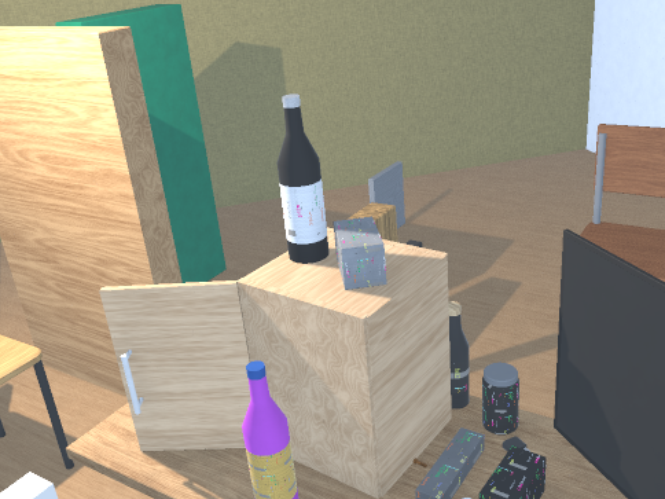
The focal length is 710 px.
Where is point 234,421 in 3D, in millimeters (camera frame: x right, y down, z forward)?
(-192, 336, 1395)

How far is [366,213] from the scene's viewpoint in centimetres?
272.6

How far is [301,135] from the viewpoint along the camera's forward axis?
4.068 ft

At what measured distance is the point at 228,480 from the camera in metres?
1.345

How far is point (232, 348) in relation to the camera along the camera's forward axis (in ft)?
4.344

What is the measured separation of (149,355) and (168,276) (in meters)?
1.133

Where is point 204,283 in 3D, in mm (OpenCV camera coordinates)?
(-229, 62, 1277)

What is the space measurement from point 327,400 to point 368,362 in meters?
0.142

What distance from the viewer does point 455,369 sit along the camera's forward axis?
143.1 centimetres

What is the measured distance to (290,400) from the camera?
1.310 meters

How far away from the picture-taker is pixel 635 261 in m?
2.438

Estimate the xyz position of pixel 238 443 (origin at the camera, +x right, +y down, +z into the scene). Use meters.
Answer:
(-0.187, 0.385, 1.417)

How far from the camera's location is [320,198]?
1.283 meters

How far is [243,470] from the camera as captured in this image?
4.477 ft
